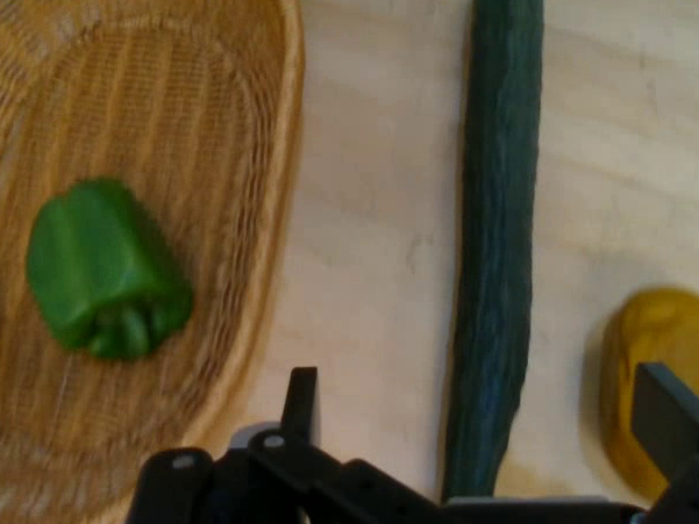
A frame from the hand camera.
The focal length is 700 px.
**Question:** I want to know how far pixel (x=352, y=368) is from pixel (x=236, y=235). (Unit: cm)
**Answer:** approximately 10.2 cm

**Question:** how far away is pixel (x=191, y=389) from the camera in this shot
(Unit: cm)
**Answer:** approximately 37.7 cm

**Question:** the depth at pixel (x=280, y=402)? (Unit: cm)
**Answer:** approximately 36.8 cm

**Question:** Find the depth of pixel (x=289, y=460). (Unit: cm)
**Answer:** approximately 12.2 cm

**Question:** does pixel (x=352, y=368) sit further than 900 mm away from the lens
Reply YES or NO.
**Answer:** NO

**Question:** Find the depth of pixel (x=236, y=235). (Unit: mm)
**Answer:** approximately 399 mm

